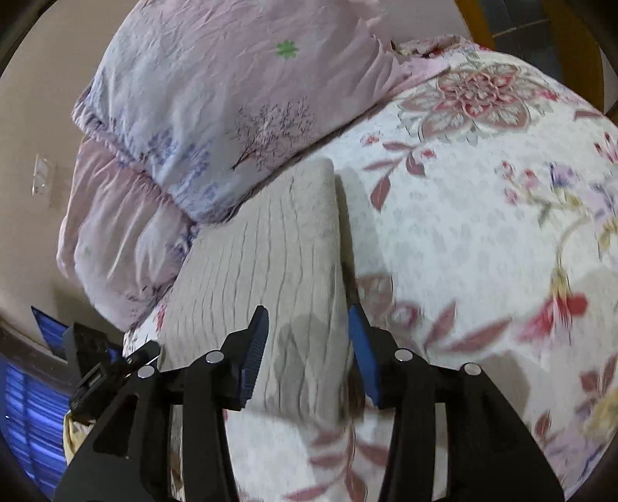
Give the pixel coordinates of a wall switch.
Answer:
(43, 174)

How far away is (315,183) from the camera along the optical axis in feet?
0.666

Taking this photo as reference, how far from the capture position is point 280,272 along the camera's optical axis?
6.97 inches

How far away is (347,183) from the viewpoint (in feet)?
0.749

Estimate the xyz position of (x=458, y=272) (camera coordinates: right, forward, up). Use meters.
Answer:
(0.093, 0.126, -0.013)

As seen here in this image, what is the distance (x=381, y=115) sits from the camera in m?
0.243

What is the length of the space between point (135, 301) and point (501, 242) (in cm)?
62.0

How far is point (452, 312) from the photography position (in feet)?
0.390

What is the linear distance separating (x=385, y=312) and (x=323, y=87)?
0.790 feet

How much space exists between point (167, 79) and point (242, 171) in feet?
0.563

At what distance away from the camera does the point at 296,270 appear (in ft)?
0.552

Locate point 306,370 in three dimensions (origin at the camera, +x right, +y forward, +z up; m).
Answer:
(-0.001, 0.128, -0.070)

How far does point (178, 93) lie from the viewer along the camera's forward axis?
211 mm

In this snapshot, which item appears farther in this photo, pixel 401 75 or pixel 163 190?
pixel 163 190

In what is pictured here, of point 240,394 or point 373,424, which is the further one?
point 373,424

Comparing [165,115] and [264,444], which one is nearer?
[264,444]

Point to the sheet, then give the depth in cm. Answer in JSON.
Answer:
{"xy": [483, 251], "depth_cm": 12.0}

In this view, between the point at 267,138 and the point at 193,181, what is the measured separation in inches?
5.04

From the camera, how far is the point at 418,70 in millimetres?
228
